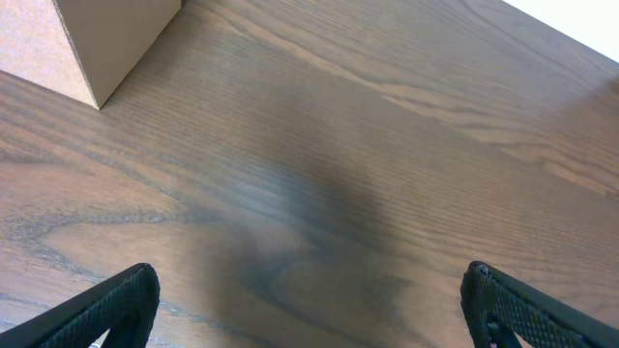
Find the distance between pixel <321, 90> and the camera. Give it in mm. 311mm
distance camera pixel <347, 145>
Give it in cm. 29.2cm
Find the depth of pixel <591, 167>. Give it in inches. 16.1in
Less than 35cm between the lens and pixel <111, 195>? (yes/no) Yes
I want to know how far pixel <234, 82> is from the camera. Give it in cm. 28.0cm
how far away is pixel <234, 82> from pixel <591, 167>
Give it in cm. 46.4cm
